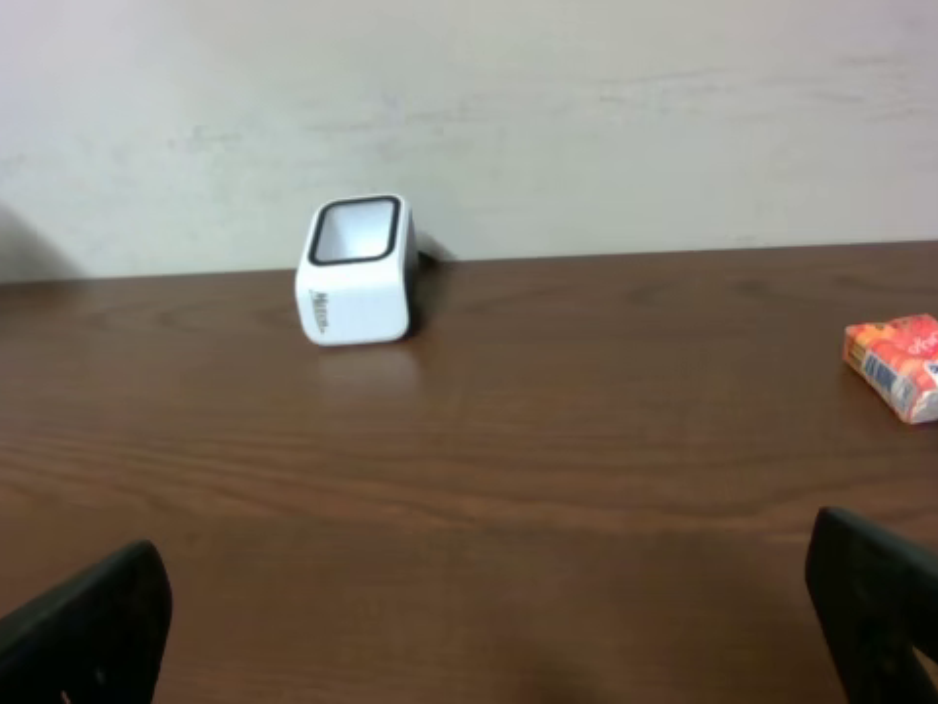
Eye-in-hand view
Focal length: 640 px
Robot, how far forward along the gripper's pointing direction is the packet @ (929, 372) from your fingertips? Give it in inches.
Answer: 9.6 in ahead.
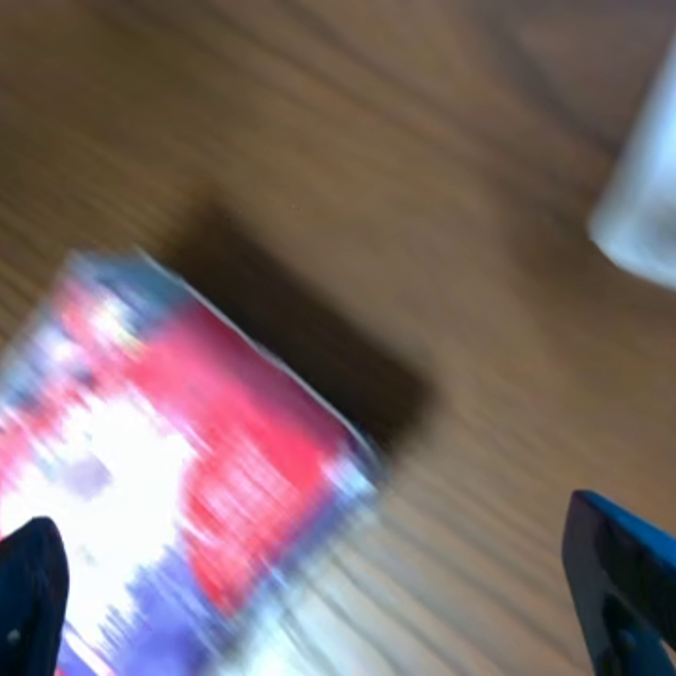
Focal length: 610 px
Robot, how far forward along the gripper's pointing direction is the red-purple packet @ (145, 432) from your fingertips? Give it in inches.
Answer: 3.6 in ahead.
